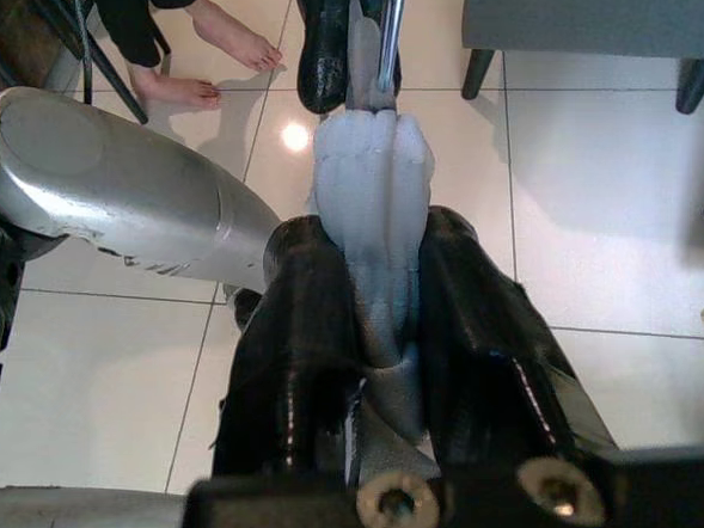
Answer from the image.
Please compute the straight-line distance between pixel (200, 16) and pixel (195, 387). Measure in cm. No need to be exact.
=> Around 76 centimeters, point to point.
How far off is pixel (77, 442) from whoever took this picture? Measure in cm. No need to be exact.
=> Around 86 centimeters.
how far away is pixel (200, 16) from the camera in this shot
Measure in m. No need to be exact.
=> I'd estimate 1.00 meters.
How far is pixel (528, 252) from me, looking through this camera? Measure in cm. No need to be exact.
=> Looks like 90 centimeters.
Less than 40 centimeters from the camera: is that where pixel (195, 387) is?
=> No
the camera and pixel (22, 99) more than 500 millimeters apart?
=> No
